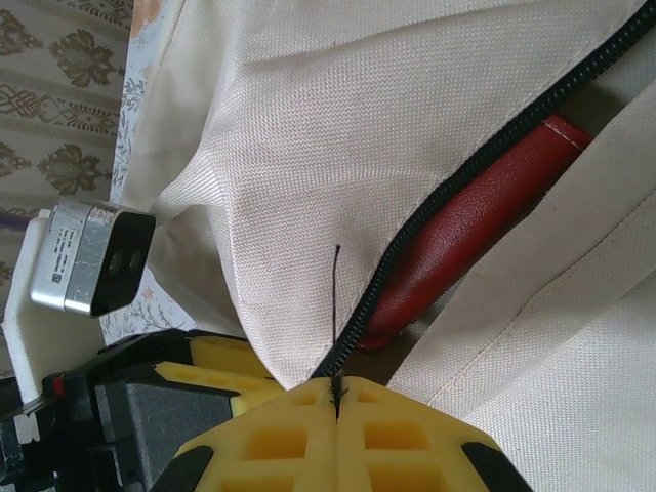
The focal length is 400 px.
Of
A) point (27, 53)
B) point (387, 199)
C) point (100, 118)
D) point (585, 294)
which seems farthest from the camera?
point (100, 118)

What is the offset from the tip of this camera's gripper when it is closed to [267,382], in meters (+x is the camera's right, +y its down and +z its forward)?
(-0.026, 0.016, 0.059)

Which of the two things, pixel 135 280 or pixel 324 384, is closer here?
pixel 324 384

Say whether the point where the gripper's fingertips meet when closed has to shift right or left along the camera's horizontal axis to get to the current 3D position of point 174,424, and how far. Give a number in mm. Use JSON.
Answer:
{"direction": "left", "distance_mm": 53}

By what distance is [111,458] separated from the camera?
5.44 inches

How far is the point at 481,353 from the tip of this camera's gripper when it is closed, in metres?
0.063

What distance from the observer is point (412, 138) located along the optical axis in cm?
13.5

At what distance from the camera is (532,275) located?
126mm

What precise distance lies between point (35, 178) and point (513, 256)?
574 mm

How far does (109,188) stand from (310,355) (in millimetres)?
530

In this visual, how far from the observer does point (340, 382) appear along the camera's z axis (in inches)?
3.38

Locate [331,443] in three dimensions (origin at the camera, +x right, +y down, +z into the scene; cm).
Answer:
(0.0, 3.1, 6.3)

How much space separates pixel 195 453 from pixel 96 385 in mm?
101

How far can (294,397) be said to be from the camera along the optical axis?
0.080 metres

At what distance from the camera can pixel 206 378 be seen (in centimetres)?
14.6

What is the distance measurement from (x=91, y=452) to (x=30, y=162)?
0.487 meters

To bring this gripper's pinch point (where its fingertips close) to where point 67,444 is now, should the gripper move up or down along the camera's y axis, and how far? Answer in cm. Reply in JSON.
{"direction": "down", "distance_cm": 3.3}

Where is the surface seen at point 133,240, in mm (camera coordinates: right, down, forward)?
(-83, -2, 168)

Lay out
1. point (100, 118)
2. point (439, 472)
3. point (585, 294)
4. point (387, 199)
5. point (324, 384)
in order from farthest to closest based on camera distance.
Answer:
point (100, 118) → point (387, 199) → point (585, 294) → point (324, 384) → point (439, 472)

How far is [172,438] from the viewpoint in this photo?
13.3 cm

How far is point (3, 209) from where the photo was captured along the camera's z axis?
0.482m

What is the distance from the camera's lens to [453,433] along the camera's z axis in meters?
0.065

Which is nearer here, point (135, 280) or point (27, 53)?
point (135, 280)

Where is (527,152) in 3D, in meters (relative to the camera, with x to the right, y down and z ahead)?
(0.063, -0.030, 0.128)

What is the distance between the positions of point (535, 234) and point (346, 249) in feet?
0.203

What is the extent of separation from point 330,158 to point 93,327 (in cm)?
13.2

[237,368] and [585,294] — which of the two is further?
[237,368]
